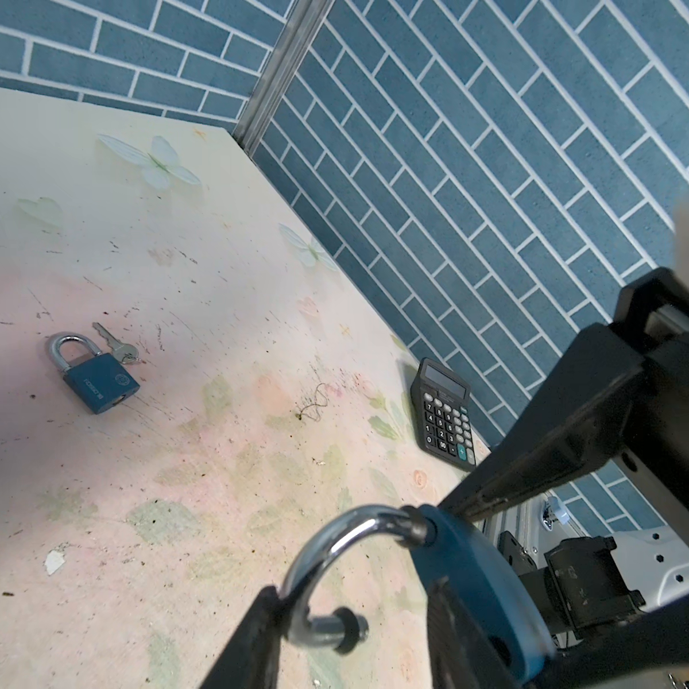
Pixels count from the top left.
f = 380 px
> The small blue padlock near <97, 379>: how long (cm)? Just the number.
7.1
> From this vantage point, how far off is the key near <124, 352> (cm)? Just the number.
32.8
